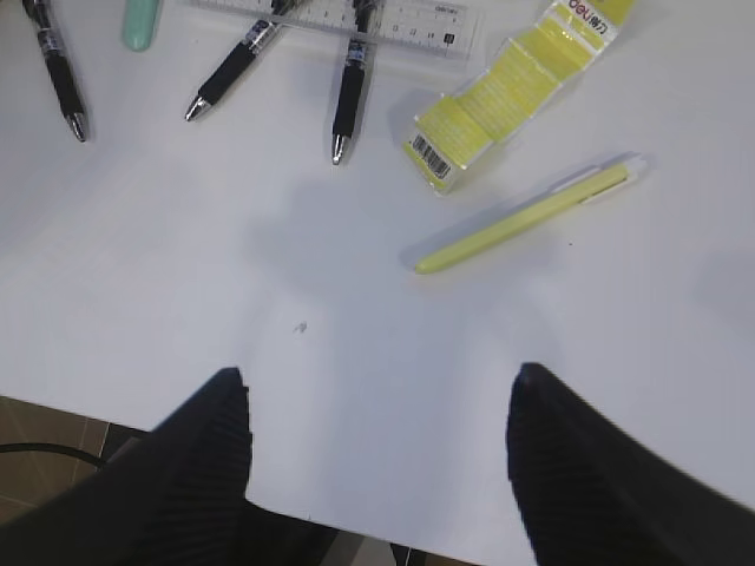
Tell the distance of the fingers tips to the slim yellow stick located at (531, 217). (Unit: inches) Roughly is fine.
~8 inches
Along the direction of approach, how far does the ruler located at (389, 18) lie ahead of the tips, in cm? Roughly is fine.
~25 centimeters
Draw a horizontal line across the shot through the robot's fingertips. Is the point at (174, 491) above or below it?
below
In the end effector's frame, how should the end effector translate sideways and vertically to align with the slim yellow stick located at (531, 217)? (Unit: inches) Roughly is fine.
right 3 inches; down 1 inch
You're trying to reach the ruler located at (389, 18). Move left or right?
right
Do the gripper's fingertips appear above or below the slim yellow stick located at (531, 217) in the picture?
below
